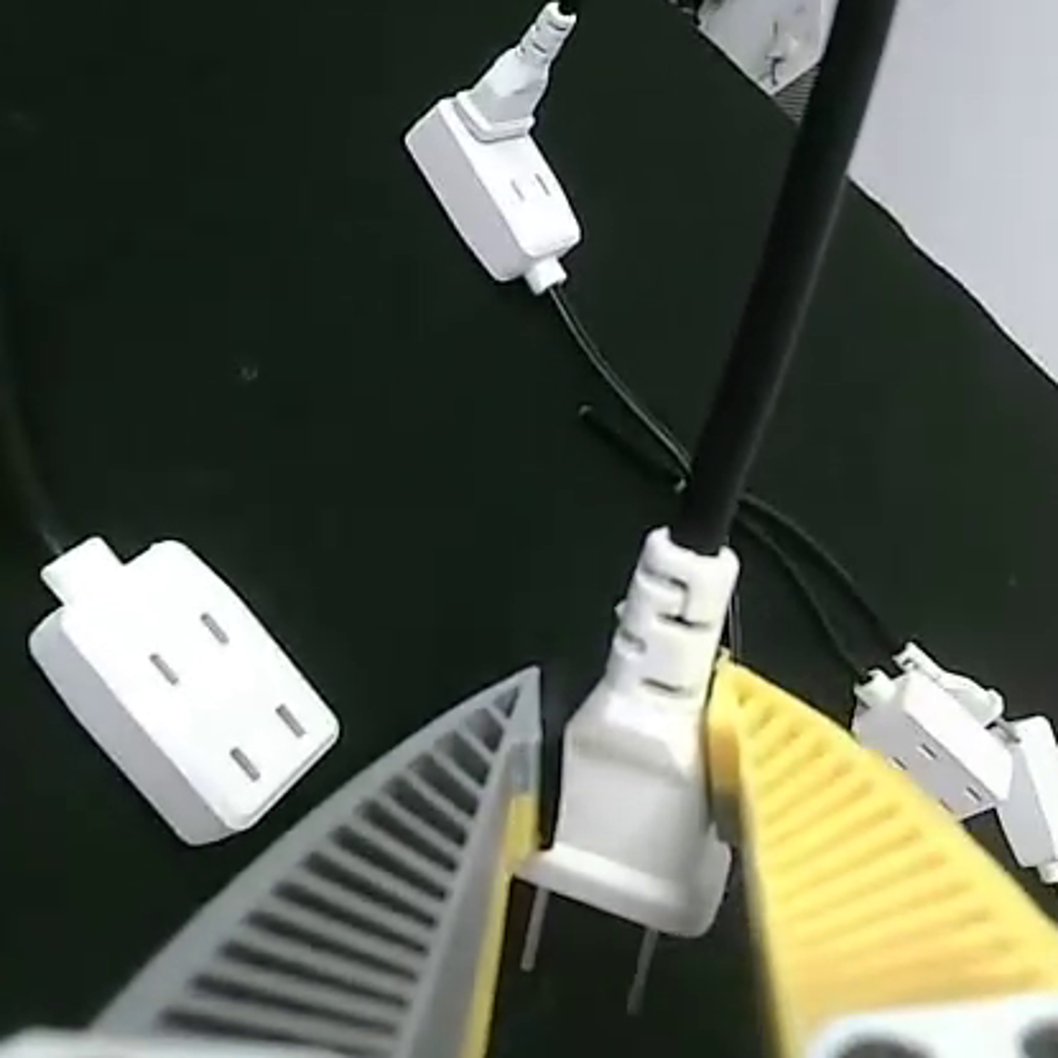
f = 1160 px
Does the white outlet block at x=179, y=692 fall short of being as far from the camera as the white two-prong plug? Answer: No.
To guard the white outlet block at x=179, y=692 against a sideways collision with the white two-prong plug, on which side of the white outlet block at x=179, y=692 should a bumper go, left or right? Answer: Right.
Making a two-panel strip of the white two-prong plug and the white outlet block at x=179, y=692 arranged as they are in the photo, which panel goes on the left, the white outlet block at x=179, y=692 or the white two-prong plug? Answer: The white outlet block.
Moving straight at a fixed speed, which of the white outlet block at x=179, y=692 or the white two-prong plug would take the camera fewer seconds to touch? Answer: The white two-prong plug.
